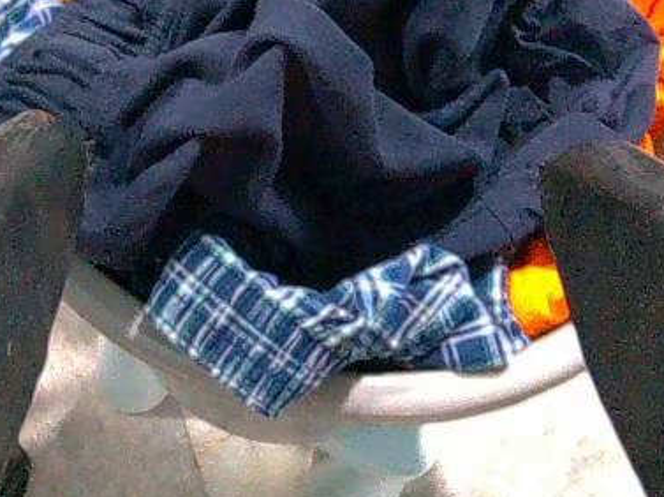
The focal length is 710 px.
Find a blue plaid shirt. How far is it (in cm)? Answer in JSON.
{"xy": [270, 339], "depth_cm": 22.7}
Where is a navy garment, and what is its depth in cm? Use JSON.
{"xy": [328, 57], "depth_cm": 23.0}
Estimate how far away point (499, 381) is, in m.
0.242
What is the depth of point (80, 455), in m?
0.774
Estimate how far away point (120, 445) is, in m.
0.780
